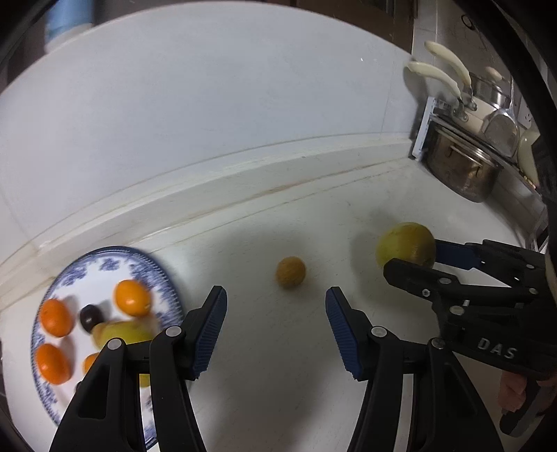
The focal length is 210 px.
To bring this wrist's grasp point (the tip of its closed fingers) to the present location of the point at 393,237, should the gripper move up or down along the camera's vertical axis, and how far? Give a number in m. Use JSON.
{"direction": "up", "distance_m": 0.034}

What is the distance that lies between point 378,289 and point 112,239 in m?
0.287

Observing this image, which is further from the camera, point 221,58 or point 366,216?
point 366,216

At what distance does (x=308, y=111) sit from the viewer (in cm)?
23.9

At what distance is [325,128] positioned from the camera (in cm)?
27.2

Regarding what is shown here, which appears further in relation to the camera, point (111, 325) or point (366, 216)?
point (366, 216)

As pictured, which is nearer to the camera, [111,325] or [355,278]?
[111,325]

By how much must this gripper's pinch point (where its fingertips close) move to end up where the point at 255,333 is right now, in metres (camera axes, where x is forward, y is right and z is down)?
(0.022, -0.016, 0.041)

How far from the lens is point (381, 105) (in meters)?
0.288

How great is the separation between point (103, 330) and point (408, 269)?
0.200m

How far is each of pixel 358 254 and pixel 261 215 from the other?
0.386 feet

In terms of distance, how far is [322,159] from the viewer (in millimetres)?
287

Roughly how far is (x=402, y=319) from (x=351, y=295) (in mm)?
55

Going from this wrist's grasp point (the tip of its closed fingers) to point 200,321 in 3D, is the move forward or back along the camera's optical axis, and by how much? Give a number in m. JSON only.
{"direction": "back", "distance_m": 0.047}

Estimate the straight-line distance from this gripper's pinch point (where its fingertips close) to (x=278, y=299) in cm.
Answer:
4.7

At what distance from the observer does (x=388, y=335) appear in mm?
70

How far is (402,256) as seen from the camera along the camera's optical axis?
0.123 meters

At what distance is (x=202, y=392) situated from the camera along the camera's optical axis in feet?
0.378

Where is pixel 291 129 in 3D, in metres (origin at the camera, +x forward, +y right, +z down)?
(0.247, 0.020, -0.134)

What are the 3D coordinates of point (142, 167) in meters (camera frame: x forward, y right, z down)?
(0.183, -0.138, -0.070)

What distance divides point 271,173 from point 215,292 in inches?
7.48

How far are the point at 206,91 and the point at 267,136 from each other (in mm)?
93

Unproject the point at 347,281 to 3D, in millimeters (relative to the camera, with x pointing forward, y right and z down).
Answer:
(186, 66, 42)

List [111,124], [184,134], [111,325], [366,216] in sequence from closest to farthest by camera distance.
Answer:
[111,325], [111,124], [184,134], [366,216]

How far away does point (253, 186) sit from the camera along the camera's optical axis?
25.8 cm

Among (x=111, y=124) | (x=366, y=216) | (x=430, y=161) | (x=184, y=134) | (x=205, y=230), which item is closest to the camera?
(x=111, y=124)

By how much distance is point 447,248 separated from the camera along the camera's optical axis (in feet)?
0.407
